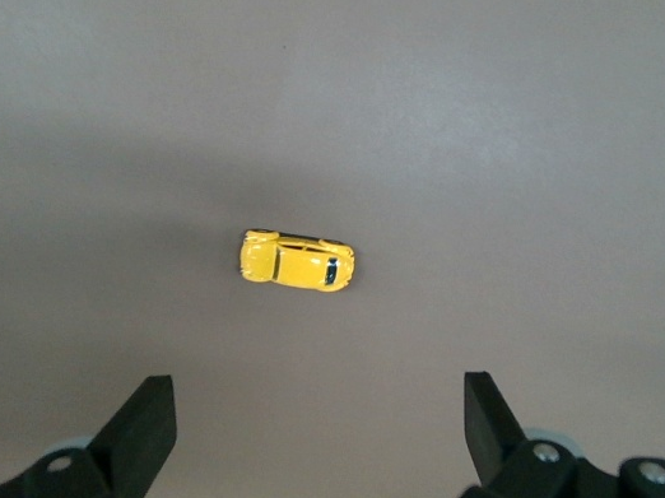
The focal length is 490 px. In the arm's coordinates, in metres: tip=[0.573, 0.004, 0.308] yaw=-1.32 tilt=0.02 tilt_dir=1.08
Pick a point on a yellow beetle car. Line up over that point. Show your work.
Yellow beetle car: pixel (300, 260)
Spot straight below the gripper: (343, 228)
Error right in the image ≈ -0.037 m
Error up in the image ≈ -0.020 m
Image right, in the arm's axes = (cos(yaw), sin(yaw)) = (cos(-1.32), sin(-1.32)) = (0.248, -0.969)
Image up, in the arm's axes = (-sin(yaw), cos(yaw)) = (0.969, 0.248)
Move = error right × image right + error up × image up = -0.037 × (0.248, -0.969) + (-0.020) × (0.969, 0.248) = (-0.029, 0.031) m
New position = tip + move = (0.573, 0.004) + (-0.029, 0.031) = (0.544, 0.035) m
Distance to move = √((-0.029)² + 0.031²) = 0.042 m
Lined up before the move (within 0.02 m)? 0.042 ≥ 0.02, so no
